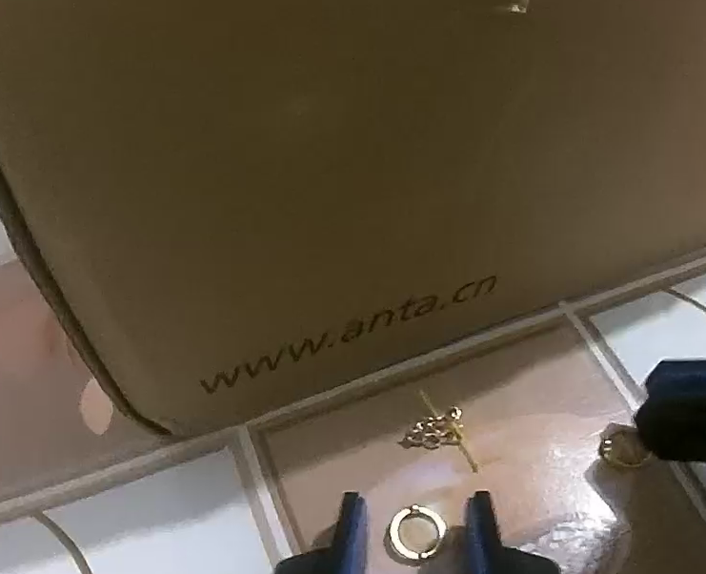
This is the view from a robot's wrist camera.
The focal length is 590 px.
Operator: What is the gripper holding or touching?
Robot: The gripper doesn't appear to be holding anything, though a gold-coloured ring lies between its fingers.
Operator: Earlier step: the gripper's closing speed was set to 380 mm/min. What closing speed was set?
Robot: 380 mm/min
Operator: Depth reading at the cardboard box near (413,162)?
Robot: approx. 10.2 centimeters
Operator: Estimate how far the spot at (684,452) lies from the cardboard box near (413,162) in the physical scene.
Robot: approx. 8.6 centimeters
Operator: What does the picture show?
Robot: A gripper's dark fingers are near a gold-coloured ring on a tiled surface, with other small gold-coloured items and a large brown box with printed text nearby.
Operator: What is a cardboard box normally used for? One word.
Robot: Storage
